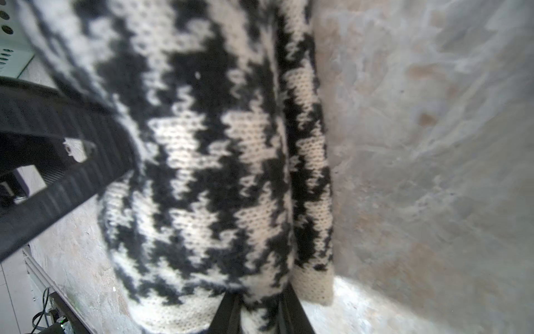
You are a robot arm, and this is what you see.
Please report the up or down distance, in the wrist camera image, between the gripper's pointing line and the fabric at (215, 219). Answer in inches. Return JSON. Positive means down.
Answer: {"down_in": -1.9}
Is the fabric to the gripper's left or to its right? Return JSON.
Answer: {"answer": "left"}
